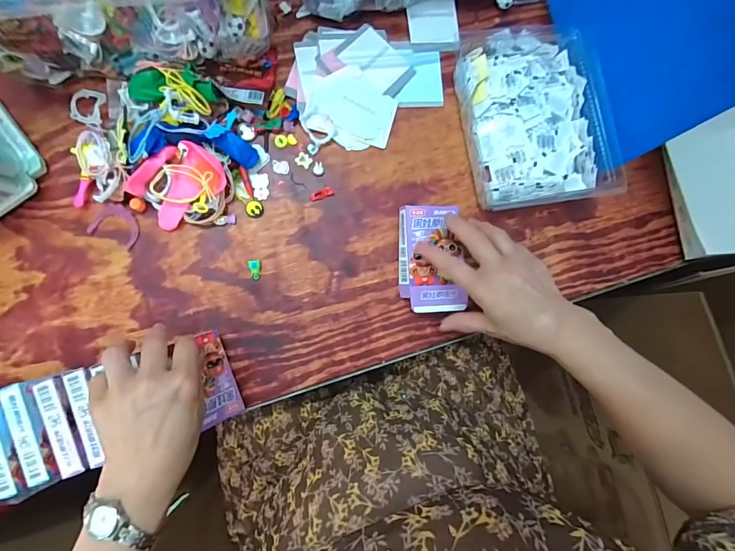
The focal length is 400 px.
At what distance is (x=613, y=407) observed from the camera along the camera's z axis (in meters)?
0.342

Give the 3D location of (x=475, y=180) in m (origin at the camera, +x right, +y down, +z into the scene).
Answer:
(0.133, -0.116, 0.493)

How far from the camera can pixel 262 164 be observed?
0.475m

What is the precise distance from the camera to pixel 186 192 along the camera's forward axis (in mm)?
444

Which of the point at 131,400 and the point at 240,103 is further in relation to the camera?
the point at 240,103

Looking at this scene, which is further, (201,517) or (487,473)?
(201,517)

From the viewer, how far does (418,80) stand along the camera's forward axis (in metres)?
0.509

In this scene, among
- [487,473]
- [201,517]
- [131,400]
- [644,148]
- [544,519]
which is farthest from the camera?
[201,517]

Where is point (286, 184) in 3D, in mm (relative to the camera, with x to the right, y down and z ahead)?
(-96, -108, 477)

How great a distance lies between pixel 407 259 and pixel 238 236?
0.644ft

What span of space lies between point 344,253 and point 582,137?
31.6 cm

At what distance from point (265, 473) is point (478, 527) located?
0.935ft

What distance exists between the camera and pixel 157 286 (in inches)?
17.73

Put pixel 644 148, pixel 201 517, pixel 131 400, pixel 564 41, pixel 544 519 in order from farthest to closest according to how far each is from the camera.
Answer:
1. pixel 201 517
2. pixel 564 41
3. pixel 644 148
4. pixel 131 400
5. pixel 544 519

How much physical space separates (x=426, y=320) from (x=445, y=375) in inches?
2.96

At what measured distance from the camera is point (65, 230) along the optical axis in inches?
17.62

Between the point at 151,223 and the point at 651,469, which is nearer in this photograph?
the point at 651,469

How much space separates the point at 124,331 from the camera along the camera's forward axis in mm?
441

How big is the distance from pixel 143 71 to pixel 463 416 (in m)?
0.515

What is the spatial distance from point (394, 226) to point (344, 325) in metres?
0.131

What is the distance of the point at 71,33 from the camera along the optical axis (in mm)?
393

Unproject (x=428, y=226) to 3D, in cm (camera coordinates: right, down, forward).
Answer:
(6.9, -5.6, 45.5)

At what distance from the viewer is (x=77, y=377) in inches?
14.76
